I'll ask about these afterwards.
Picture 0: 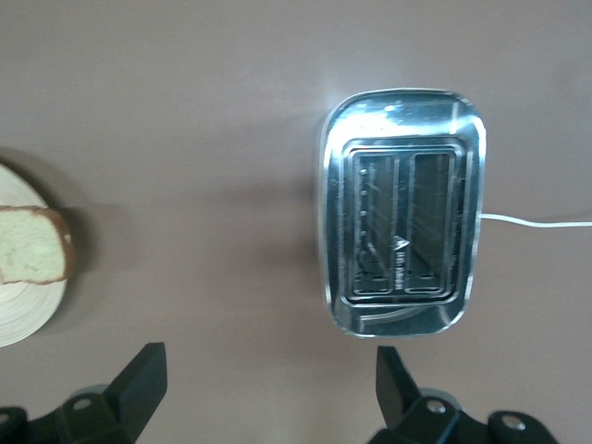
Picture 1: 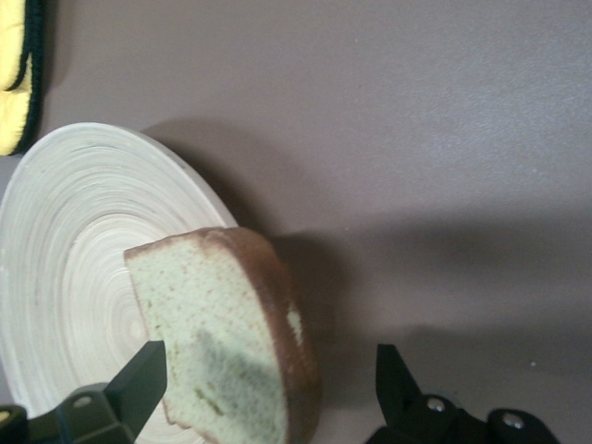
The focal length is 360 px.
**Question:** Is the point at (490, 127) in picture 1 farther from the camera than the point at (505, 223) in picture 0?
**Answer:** No

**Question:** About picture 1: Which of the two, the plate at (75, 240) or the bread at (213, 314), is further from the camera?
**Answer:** The plate

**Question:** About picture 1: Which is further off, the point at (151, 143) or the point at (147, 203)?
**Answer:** The point at (147, 203)

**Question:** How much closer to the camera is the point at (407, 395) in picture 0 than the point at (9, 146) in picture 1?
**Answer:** 21 cm

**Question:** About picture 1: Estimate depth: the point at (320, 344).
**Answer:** About 20 cm

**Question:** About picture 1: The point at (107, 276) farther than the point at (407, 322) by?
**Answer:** About 10 cm

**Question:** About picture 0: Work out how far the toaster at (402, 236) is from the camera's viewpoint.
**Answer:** About 35 cm

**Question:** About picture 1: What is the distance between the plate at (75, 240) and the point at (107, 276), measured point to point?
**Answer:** About 4 cm

